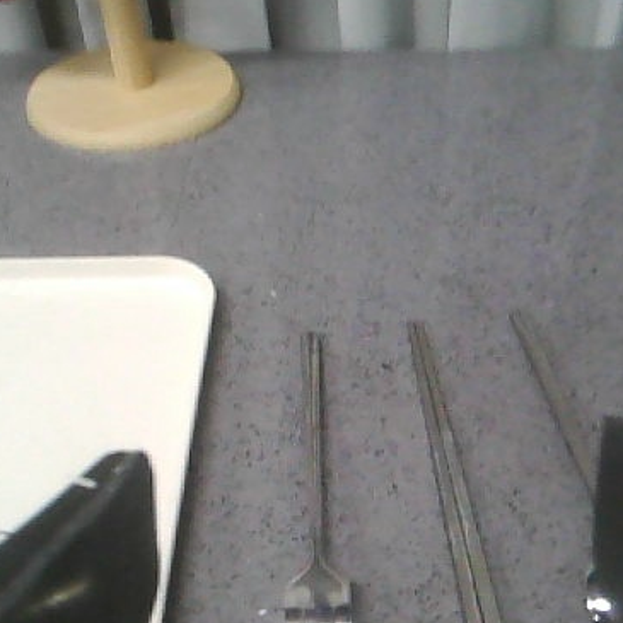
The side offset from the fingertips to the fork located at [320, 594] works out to 20 mm left.
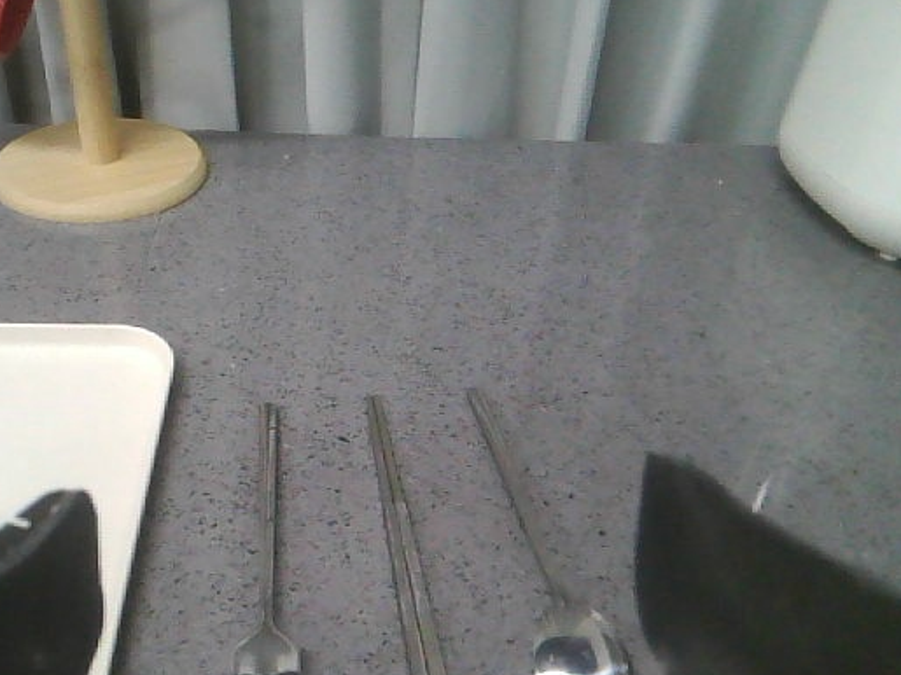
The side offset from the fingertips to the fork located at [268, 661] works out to 36 mm left.
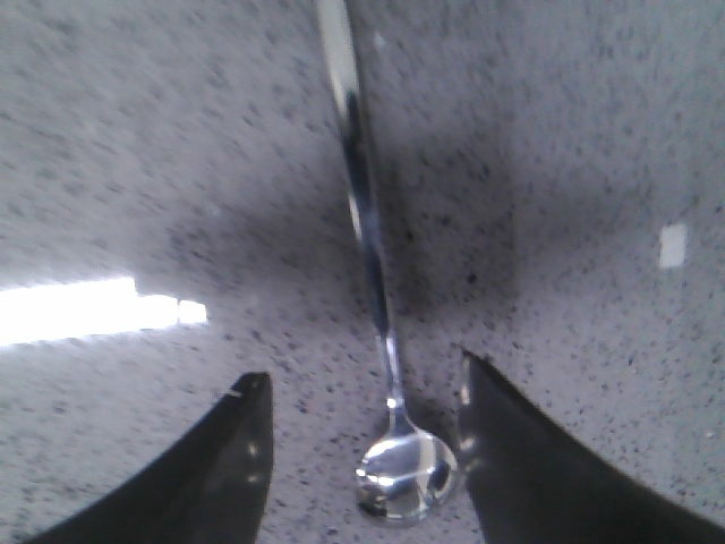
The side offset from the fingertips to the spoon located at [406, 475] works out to 13 mm right.
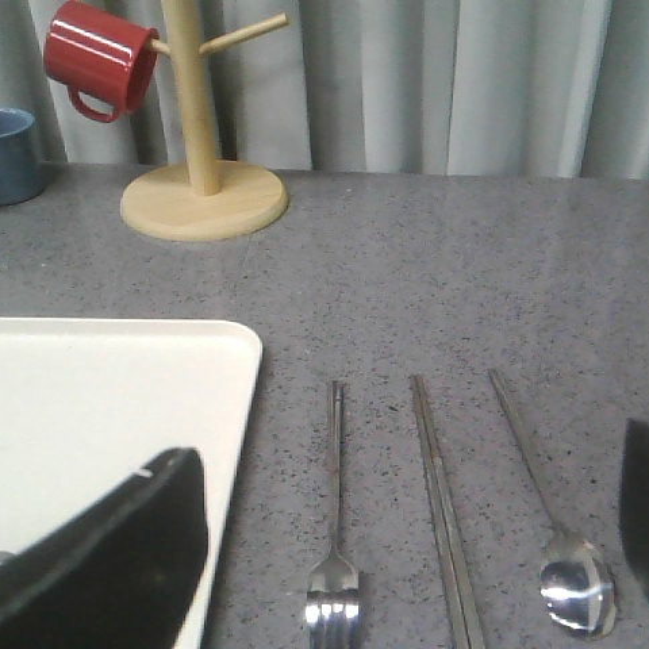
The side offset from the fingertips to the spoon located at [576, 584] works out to 78 mm right.
